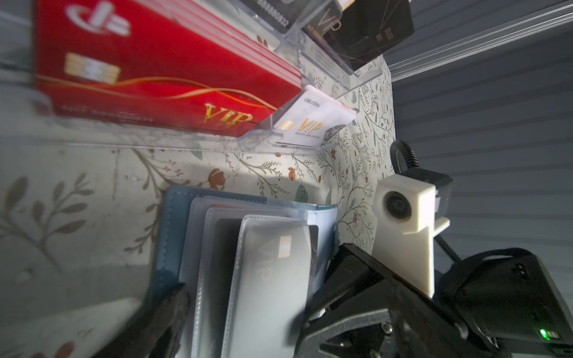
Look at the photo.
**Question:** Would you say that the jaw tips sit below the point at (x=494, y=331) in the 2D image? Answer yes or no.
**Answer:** No.

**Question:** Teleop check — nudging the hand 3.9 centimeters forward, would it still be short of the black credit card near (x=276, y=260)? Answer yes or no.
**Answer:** No.

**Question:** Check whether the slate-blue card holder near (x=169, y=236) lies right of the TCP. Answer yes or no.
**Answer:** No.

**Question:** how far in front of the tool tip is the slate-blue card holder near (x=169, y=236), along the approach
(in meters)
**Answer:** It's 0.012 meters.

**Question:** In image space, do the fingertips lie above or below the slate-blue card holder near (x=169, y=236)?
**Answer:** The fingertips appear below the slate-blue card holder near (x=169, y=236) in the image.

